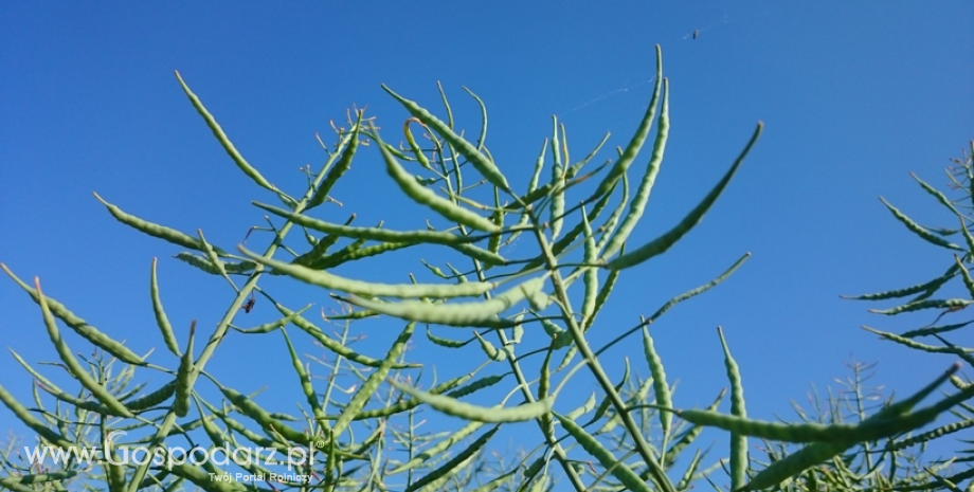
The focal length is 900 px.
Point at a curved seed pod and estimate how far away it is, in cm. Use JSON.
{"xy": [373, 288], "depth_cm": 22.3}
